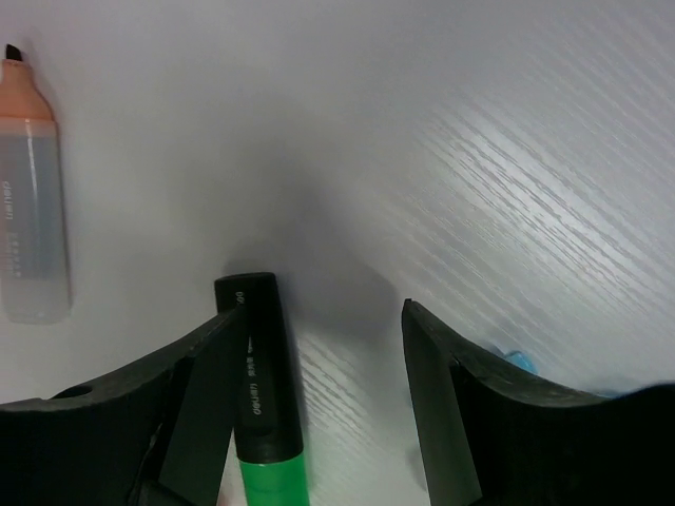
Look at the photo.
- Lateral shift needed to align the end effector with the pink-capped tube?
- Left: 114 millimeters.
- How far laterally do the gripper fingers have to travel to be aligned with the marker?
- Left: 25 millimeters.
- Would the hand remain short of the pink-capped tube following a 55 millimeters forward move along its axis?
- No.
